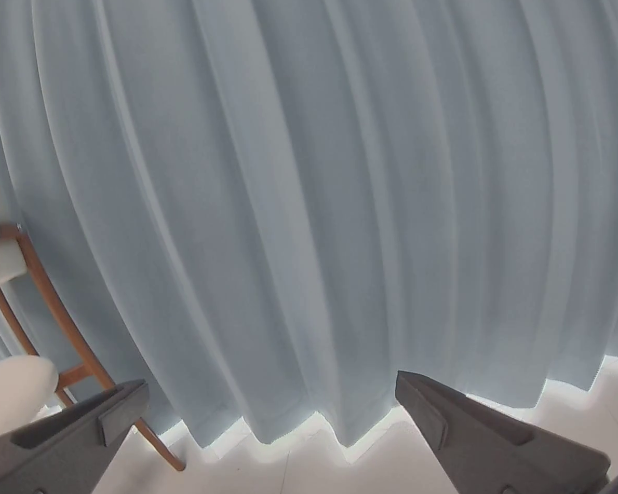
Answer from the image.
What distance is the surface at (251,222) from the camera at? Give it in centimetres. No need to be exact. Digits only. -> 46
depth check: the surface at (341,324) vs the surface at (309,446), which is farther -> surface at (309,446)
The surface at (81,300) is it farther from camera than the surface at (146,190)? -> yes
What's the spatial distance between the surface at (251,222) and the surface at (299,106)? Give it in centimetres. No need to be exact. Digits only. -> 21
How far is the surface at (341,324) located from the surface at (309,446)? Give it in centimetres. No need to be exact. Digits only. -> 41
